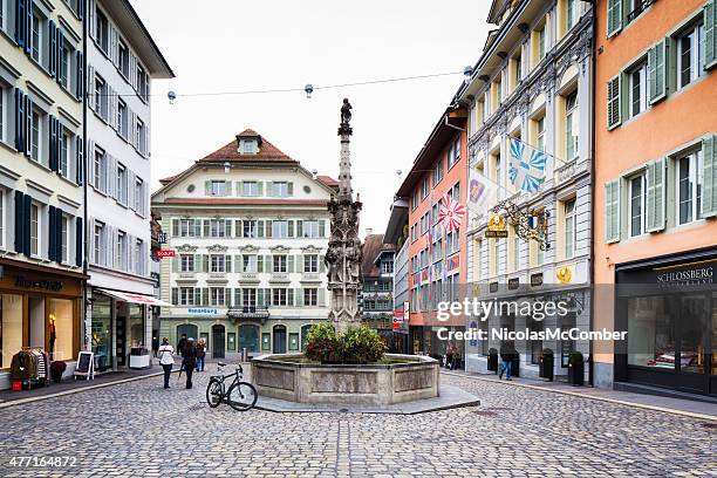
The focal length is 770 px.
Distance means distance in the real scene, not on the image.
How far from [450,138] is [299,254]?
22.1 metres

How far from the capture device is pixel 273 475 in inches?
377

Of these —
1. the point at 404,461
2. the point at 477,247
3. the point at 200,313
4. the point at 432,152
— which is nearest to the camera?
the point at 404,461

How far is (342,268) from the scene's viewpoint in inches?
824

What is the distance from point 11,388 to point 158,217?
46.2 meters

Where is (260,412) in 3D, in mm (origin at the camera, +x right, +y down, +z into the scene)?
(-2060, 3664, 16266)

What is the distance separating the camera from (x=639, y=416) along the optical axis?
52.2 feet

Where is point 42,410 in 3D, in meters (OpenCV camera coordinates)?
(-6.92, 3.76, 16.94)

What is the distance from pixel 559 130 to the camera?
88.9 ft

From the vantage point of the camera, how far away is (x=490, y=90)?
36.4 m

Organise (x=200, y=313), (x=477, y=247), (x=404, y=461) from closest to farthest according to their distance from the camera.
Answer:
(x=404, y=461)
(x=477, y=247)
(x=200, y=313)

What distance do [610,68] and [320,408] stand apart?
13631 mm

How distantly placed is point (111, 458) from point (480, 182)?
2048cm

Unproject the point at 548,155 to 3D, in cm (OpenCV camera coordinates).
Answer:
(635, -279, 2575)

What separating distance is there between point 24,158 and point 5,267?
384cm

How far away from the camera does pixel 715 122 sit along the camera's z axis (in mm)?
17641

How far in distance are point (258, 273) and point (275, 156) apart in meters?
9.81

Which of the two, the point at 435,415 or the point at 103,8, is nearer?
the point at 435,415

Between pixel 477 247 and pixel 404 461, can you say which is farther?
pixel 477 247

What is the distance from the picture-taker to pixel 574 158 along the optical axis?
2567 cm

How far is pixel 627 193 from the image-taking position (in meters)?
22.2

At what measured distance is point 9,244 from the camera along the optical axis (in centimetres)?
2277

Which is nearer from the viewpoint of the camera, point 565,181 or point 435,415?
point 435,415
